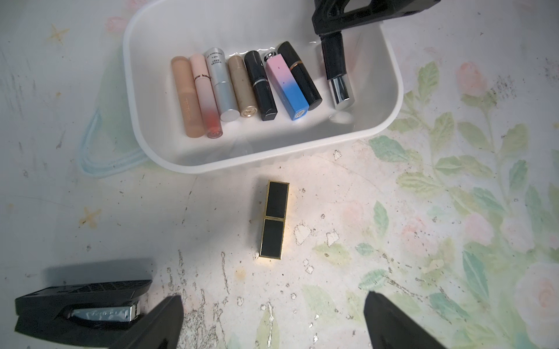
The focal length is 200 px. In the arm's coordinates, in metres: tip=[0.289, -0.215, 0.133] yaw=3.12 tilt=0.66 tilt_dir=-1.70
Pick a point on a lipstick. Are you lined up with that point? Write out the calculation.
Lipstick: pixel (255, 67)
Spot straight below the gripper: (264, 258)
Offset right in the image ≈ -0.011 m
Offset up in the image ≈ 0.202 m
Image right, in the arm's axes = (cos(yaw), sin(yaw)) = (cos(3.12), sin(3.12)) = (-1.000, 0.022)
Image up, in the arm's axes = (-sin(yaw), cos(yaw)) = (-0.022, -1.000)
Move = offset right × image right + offset up × image up = -0.011 × (-1.000, 0.022) + 0.202 × (-0.022, -1.000) = (0.007, -0.202) m
New position = tip + move = (0.289, -0.215) + (0.007, -0.202) = (0.296, -0.417) m
Length of the move = √(0.007² + (-0.202)²) = 0.202 m
Lined up (within 0.02 m)? 0.202 ≥ 0.02, so no
